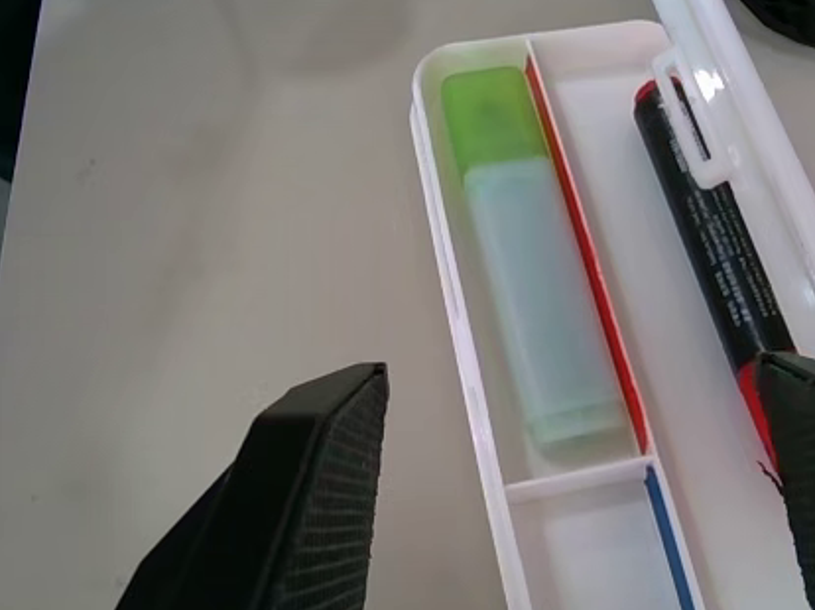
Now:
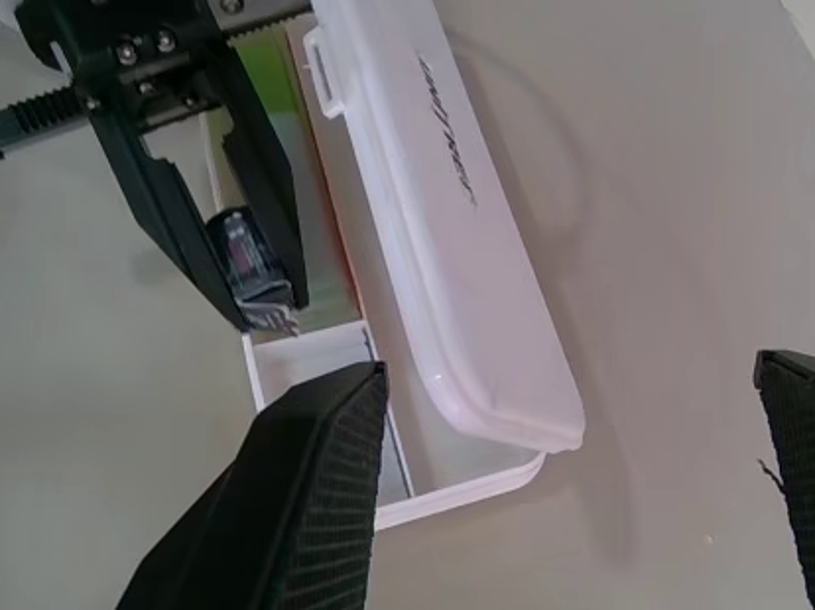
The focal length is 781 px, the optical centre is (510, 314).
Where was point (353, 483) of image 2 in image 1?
on the gripper
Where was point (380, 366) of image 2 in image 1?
on the gripper
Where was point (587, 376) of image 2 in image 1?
out of view
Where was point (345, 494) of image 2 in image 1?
on the gripper
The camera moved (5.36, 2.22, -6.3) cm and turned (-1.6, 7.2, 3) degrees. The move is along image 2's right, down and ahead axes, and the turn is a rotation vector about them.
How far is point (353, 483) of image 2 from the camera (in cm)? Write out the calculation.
In image 1: it moves with the camera, so can't triangulate
Estimated depth: about 8.3 cm
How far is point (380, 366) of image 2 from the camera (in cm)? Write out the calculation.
In image 1: it moves with the camera, so can't triangulate
Estimated depth: about 10.3 cm
